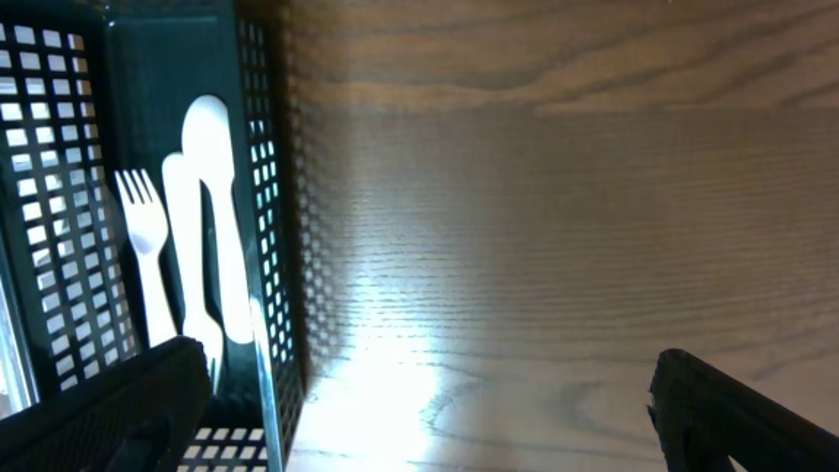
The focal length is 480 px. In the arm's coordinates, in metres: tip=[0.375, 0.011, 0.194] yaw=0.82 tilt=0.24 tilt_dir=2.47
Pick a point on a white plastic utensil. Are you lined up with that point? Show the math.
White plastic utensil: at (206, 138)
Going straight down, the gripper lands at: (433, 202)
Error right in the image ≈ -0.136 m
Error up in the image ≈ 0.039 m
Image right, in the arm's axes = (cos(yaw), sin(yaw)) = (cos(0.82), sin(0.82)) = (0.682, 0.731)
Image up, in the arm's axes = (-sin(yaw), cos(yaw)) = (-0.731, 0.682)
Move = error right · image right + error up · image up = -0.136 · (0.682, 0.731) + 0.039 · (-0.731, 0.682) = (-0.121, -0.073) m
New position = tip + move = (0.375, 0.011) + (-0.121, -0.073) = (0.254, -0.062) m
Distance to move = √((-0.121)² + (-0.073)²) = 0.141 m
Lined up (within 0.02 m)? 0.141 ≥ 0.02, so no
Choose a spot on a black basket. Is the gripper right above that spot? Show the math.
Black basket: at (110, 34)
Going straight down, the gripper lands at: (433, 202)
Error right in the image ≈ -0.190 m
Error up in the image ≈ 0.099 m
Image right, in the arm's axes = (cos(yaw), sin(yaw)) = (cos(0.82), sin(0.82)) = (0.682, 0.731)
Image up, in the arm's axes = (-sin(yaw), cos(yaw)) = (-0.731, 0.682)
Move = error right · image right + error up · image up = -0.190 · (0.682, 0.731) + 0.099 · (-0.731, 0.682) = (-0.202, -0.071) m
New position = tip + move = (0.375, 0.011) + (-0.202, -0.071) = (0.173, -0.060) m
Distance to move = √((-0.202)² + (-0.071)²) = 0.214 m
Lined up (within 0.02 m)? 0.214 ≥ 0.02, so no
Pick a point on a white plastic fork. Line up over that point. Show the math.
White plastic fork: at (142, 206)
Going straight down, the gripper lands at: (433, 202)
Error right in the image ≈ -0.180 m
Error up in the image ≈ -0.004 m
Image right, in the arm's axes = (cos(yaw), sin(yaw)) = (cos(0.82), sin(0.82)) = (0.682, 0.731)
Image up, in the arm's axes = (-sin(yaw), cos(yaw)) = (-0.731, 0.682)
Move = error right · image right + error up · image up = -0.180 · (0.682, 0.731) + (-0.004) · (-0.731, 0.682) = (-0.120, -0.134) m
New position = tip + move = (0.375, 0.011) + (-0.120, -0.134) = (0.255, -0.123) m
Distance to move = √((-0.120)² + (-0.134)²) = 0.180 m
Lined up before moving (within 0.02 m)? 0.180 ≥ 0.02, so no
